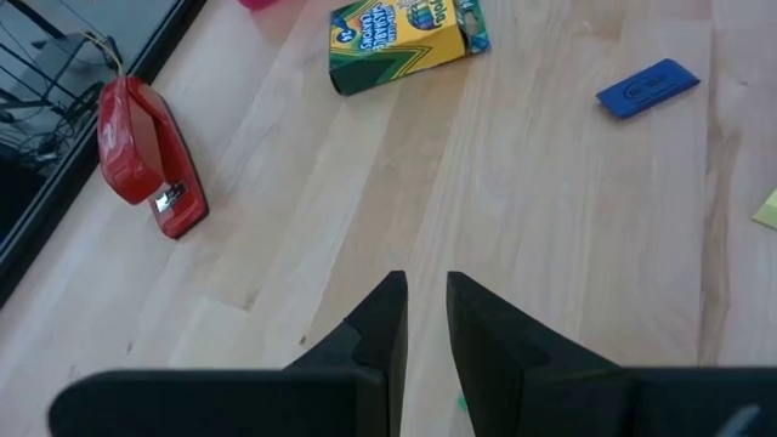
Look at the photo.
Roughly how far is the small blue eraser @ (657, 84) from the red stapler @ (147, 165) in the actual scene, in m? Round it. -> ~0.32 m
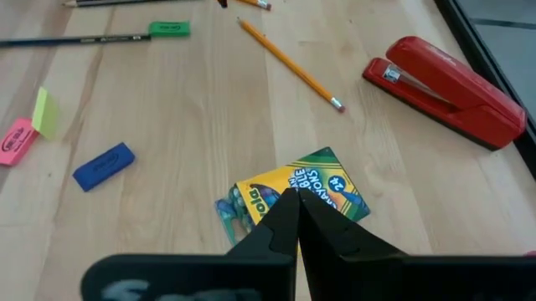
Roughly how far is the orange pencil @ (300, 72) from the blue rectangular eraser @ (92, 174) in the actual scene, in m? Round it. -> ~0.24 m
